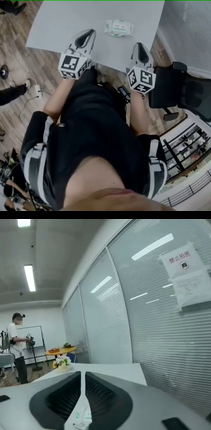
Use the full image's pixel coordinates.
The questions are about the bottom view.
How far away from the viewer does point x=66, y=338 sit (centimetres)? 400.5 cm
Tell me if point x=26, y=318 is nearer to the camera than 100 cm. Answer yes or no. no
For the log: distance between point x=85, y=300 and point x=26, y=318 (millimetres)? 3624 mm
